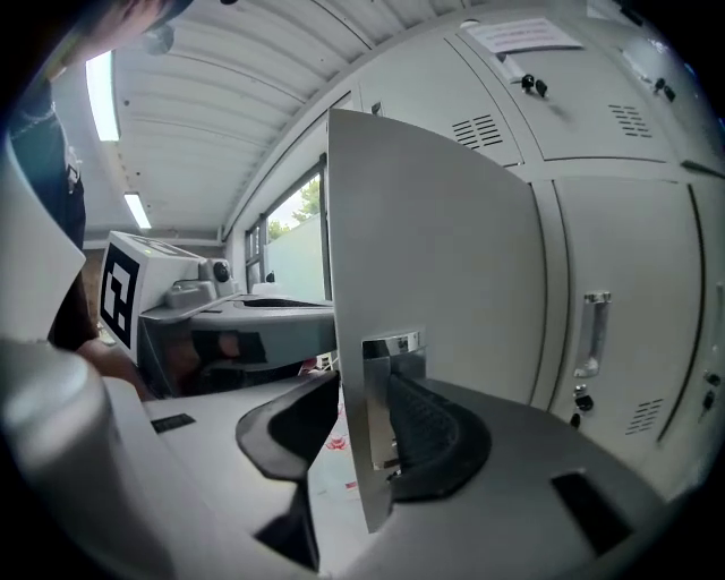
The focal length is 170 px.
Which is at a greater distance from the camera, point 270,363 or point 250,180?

point 250,180

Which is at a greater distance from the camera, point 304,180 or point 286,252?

point 286,252

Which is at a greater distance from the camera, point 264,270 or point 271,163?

point 264,270

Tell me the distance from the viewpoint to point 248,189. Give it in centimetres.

about 191 centimetres

